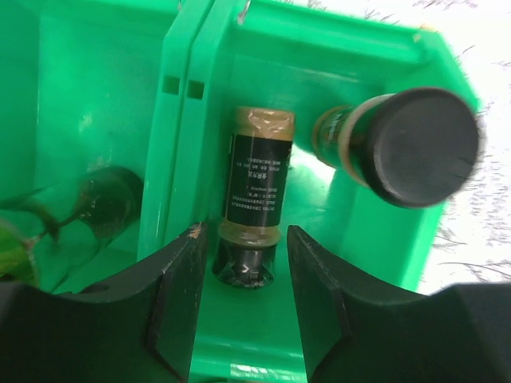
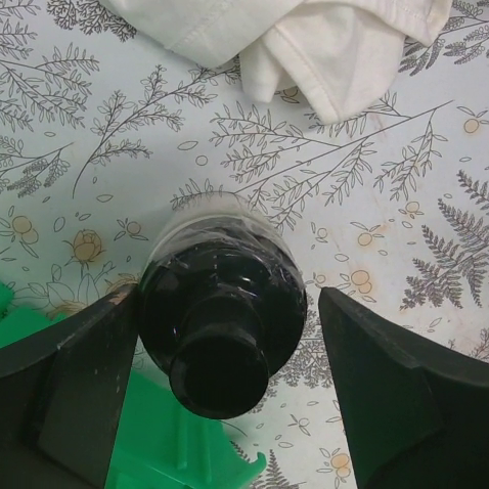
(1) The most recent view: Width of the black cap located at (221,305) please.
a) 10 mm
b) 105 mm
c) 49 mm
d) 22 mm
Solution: d)
